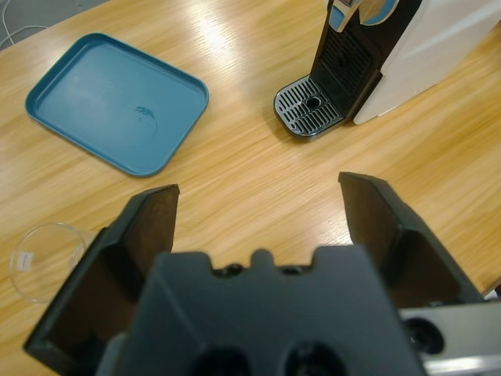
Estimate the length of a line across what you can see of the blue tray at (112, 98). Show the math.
Real span ≈ 17.1 cm
Edge pixels: (89, 150), (143, 53)
Apparent span = √((143 − 89)² + (150 − 53)²) = 111 px
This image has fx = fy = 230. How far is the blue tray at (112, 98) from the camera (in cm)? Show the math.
Depth = focal length × real span / apparent span = 230 × 17.1 / 111 = 35.4 cm
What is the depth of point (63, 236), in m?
0.29
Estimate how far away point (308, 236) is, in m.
0.30
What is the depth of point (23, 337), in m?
0.26
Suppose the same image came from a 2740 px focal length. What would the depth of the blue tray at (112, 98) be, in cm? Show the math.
Depth = focal length × real span / apparent span = 2740 × 17.1 / 111 = 422.1 cm
